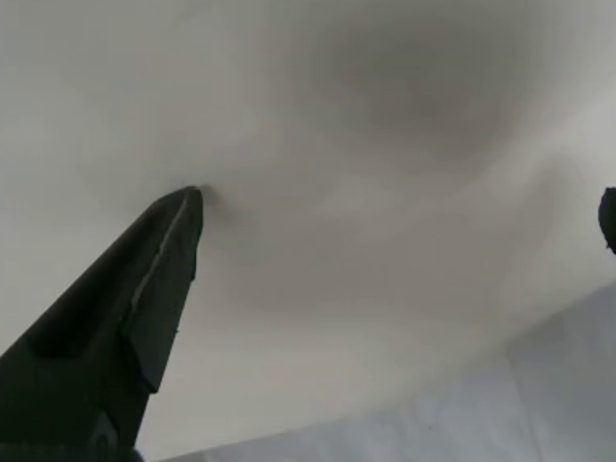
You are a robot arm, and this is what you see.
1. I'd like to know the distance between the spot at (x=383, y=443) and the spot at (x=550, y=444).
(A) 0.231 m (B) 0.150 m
A
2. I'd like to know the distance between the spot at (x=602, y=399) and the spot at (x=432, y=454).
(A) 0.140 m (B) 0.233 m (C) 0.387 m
B
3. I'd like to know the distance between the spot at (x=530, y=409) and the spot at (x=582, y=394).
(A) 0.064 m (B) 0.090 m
A
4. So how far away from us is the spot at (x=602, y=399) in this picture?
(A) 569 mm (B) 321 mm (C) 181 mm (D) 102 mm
A
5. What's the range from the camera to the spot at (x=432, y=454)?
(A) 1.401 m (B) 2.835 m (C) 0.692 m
C
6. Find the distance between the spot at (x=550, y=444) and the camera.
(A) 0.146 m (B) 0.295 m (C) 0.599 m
C
